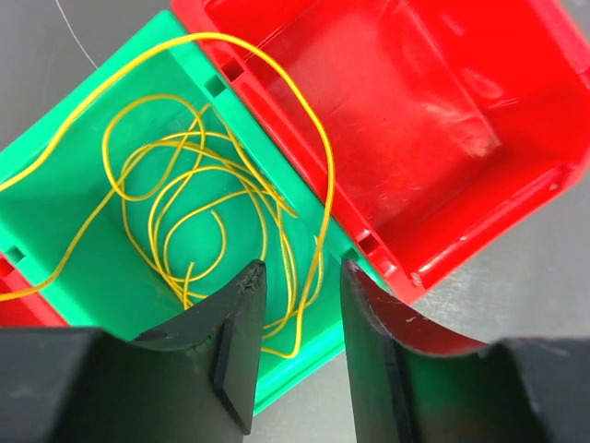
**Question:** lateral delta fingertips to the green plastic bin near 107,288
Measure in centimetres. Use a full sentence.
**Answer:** The lateral move that lines the hand up with the green plastic bin near 107,288 is 10.1 cm left.

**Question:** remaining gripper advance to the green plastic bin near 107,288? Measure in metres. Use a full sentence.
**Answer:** Ignoring sideways offset, the green plastic bin near 107,288 is ahead of the fingertips along the approach axis by 0.011 m.

